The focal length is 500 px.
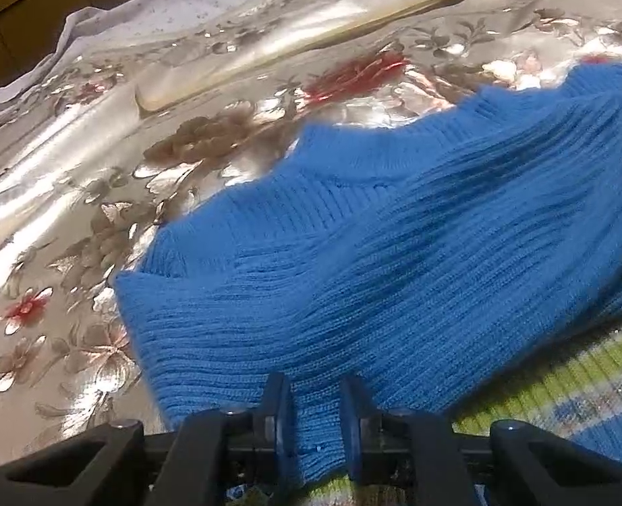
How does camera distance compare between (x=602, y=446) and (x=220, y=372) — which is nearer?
(x=602, y=446)

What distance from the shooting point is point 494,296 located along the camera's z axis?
6.16 inches

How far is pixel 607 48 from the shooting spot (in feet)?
0.98

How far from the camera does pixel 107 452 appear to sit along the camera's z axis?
8.0cm

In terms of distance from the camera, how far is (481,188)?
0.18m

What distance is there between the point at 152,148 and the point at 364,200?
8.56 inches

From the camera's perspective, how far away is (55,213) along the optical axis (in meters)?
0.35

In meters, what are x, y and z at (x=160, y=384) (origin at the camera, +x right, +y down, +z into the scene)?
(-0.054, 0.047, 0.170)

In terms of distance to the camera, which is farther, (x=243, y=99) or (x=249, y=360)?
(x=243, y=99)

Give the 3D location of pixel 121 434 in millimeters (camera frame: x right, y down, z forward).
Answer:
(-37, 35, 88)

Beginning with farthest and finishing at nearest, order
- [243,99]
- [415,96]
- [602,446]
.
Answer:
1. [243,99]
2. [415,96]
3. [602,446]

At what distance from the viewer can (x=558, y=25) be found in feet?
1.10

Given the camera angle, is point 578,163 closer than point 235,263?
Yes

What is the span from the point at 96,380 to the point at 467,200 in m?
0.17

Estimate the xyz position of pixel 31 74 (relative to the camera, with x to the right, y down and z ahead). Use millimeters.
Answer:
(-571, -370, 873)

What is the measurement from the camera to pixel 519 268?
159 mm

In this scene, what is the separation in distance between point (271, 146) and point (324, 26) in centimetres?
26.8

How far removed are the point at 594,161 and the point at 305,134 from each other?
16.2cm

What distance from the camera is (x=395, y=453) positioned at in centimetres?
9.4

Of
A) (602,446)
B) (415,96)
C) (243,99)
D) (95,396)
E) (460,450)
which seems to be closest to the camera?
(460,450)

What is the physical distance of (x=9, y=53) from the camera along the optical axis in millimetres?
1759

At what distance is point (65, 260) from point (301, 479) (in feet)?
0.77

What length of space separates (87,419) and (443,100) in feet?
0.89
